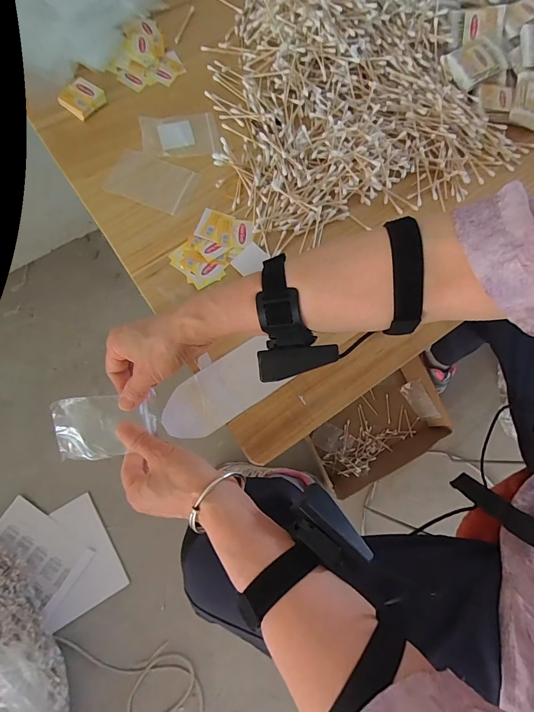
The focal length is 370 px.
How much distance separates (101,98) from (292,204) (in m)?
0.291

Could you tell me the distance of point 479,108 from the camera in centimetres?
48.8

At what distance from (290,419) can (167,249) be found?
25.1cm

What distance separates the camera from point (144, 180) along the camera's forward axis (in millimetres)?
466

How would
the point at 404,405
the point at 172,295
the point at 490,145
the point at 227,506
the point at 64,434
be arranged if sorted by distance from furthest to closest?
1. the point at 404,405
2. the point at 490,145
3. the point at 172,295
4. the point at 64,434
5. the point at 227,506

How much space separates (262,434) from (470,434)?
0.673m

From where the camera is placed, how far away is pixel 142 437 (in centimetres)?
34.7

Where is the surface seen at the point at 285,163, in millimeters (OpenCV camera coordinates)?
(23, -240, 458)

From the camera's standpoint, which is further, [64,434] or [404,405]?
[404,405]

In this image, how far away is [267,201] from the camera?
464 millimetres

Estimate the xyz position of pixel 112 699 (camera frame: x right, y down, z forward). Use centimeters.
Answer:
(-31.2, 69.2, 74.0)

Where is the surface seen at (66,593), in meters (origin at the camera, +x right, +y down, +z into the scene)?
(-0.417, 0.494, 0.764)

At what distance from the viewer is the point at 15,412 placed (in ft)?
2.890

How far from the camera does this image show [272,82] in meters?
0.496

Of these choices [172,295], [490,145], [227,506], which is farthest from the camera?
[490,145]

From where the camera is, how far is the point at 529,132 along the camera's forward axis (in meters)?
0.494

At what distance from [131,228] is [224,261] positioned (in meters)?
0.121

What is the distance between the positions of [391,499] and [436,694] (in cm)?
66.5

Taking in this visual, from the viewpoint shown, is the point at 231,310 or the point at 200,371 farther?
the point at 200,371

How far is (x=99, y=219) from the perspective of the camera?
1.460ft

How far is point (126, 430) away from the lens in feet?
1.143

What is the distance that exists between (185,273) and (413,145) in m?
0.344
